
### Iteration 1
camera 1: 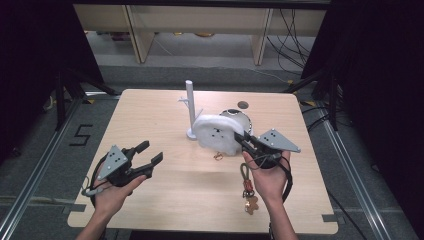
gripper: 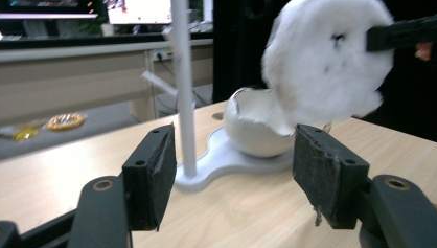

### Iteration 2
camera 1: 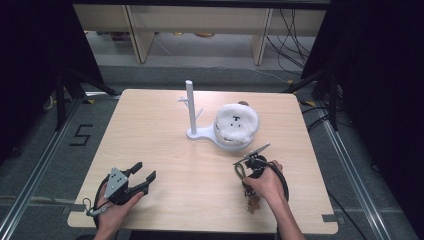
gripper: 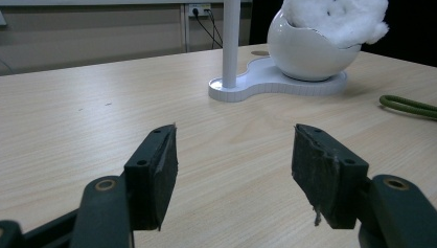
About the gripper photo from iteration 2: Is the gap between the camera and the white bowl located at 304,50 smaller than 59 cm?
Yes.
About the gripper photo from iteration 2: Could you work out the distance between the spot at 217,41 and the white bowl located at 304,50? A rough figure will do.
152 cm.
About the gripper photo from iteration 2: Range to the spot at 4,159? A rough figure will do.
19 cm.
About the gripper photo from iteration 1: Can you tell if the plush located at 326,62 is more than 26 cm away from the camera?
No.
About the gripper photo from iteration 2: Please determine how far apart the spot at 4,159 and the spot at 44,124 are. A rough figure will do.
6 cm.
